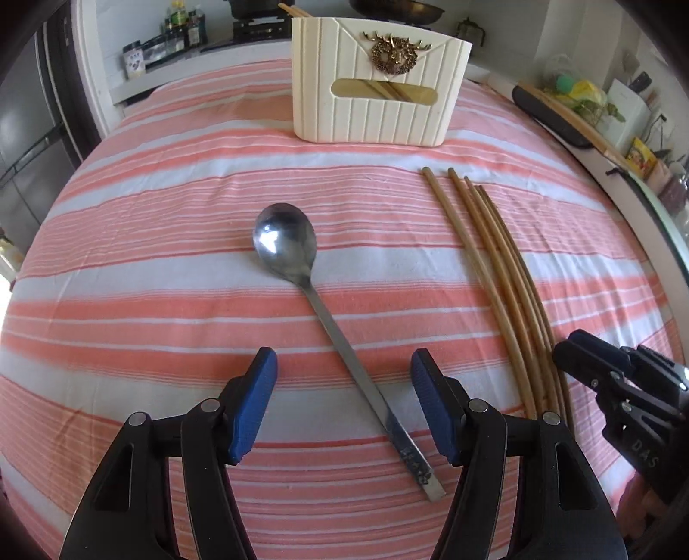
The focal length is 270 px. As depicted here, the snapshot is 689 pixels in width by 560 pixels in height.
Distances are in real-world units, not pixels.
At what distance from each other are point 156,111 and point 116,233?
31.3 centimetres

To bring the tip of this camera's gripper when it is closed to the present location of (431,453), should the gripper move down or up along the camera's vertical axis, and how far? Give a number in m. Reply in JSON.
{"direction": "down", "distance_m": 0.045}

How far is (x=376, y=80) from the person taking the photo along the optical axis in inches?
6.98

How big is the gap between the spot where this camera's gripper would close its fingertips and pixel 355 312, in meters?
0.024

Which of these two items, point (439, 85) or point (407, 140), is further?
point (407, 140)

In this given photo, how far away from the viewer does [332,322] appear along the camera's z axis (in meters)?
0.136

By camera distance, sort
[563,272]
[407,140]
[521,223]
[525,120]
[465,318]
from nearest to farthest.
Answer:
[465,318] < [563,272] < [521,223] < [407,140] < [525,120]

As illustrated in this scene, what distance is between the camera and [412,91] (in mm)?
186

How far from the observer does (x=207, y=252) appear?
154 mm

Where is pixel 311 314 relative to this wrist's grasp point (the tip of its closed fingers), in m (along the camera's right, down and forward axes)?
(-0.016, -0.019, 0.007)

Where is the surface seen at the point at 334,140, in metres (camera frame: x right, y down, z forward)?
(-0.007, -0.137, 0.227)

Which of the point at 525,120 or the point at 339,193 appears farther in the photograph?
the point at 525,120

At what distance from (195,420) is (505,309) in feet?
0.564

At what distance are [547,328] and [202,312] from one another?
0.711 feet

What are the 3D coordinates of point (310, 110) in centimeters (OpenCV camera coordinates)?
(-2.8, -15.5, 19.9)

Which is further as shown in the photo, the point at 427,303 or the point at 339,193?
the point at 339,193

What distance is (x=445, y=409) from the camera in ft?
0.245

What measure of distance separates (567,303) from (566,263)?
4.7 cm

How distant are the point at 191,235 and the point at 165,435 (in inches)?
5.39

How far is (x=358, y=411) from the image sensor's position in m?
0.113

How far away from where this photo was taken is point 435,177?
0.206 m

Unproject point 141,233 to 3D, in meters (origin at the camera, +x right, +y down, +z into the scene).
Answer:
(-0.154, -0.039, 0.159)

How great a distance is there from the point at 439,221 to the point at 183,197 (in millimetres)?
201

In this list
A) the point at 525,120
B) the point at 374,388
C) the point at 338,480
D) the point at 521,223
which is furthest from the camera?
the point at 525,120

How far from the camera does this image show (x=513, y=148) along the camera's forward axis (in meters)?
0.275

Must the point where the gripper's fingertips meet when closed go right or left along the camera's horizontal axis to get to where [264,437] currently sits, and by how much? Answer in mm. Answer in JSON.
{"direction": "left", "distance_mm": 35}

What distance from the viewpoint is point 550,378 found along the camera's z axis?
121mm
